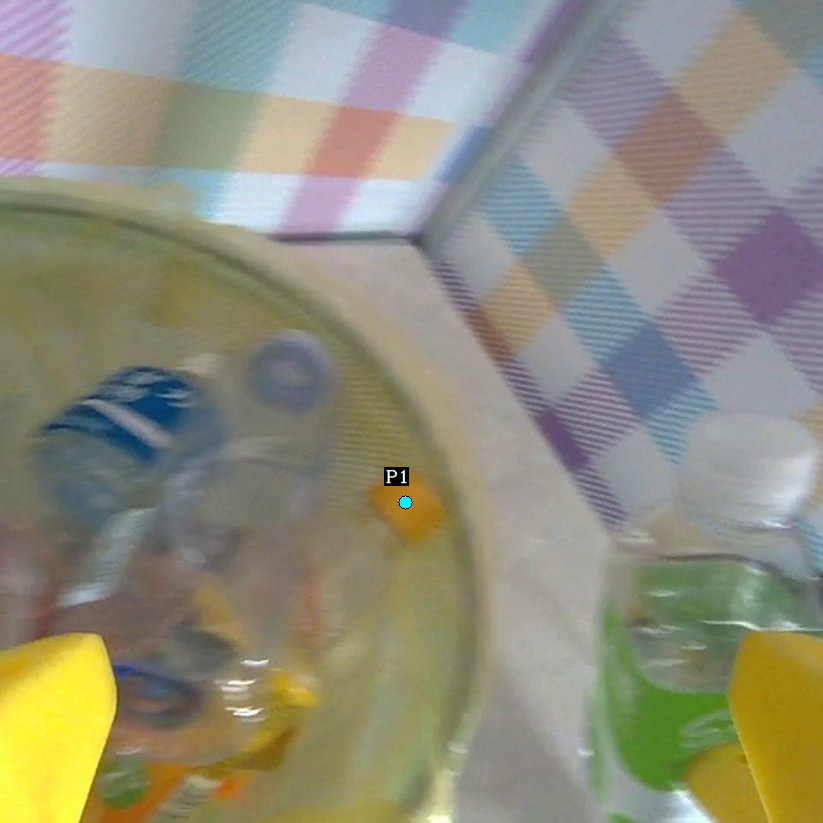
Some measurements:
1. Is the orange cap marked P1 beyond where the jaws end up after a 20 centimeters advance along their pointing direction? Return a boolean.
False
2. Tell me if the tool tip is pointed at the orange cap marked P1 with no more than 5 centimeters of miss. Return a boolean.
False
